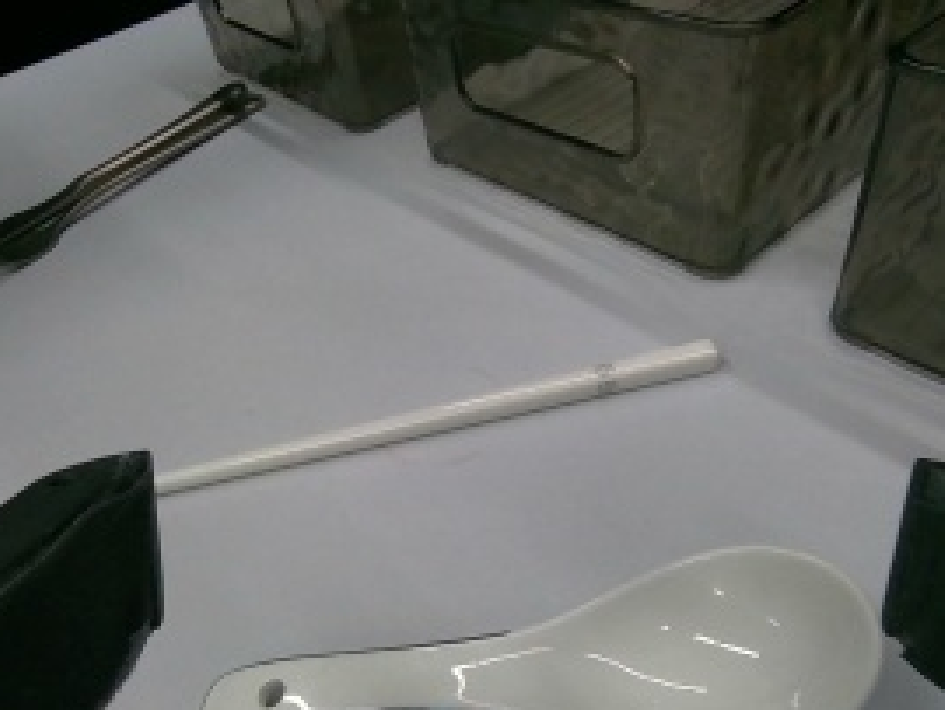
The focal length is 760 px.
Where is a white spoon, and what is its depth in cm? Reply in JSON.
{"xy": [708, 669], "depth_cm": 14.5}
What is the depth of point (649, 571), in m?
0.169
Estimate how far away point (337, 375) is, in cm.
23.6
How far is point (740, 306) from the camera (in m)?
0.222
